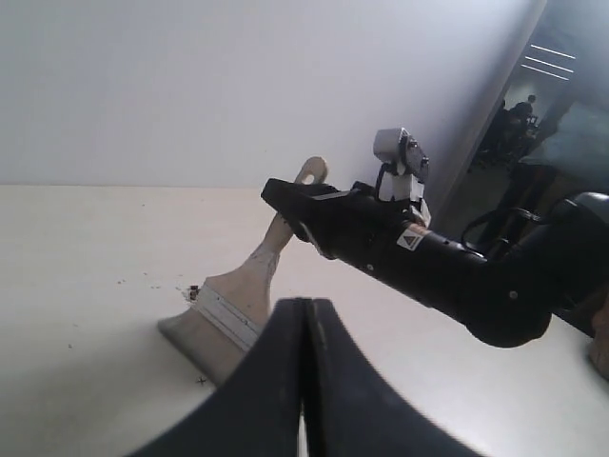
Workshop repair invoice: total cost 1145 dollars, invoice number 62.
What depth does the camera see the point at [516, 61] at? In mm, please. Tell me briefly.
=> Maybe 1287 millimetres.
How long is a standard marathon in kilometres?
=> A standard marathon is 42.195 kilometres long.
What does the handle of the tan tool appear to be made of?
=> It appears to be made of wood.
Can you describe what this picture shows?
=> A black robot arm reaches in from the right and holds the handle of a tan, brush-like tool over a pale surface, with a dark upright shape in the foreground.
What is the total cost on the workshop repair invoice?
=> The total cost is 1145 dollars.
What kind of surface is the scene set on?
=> A pale, smooth tabletop
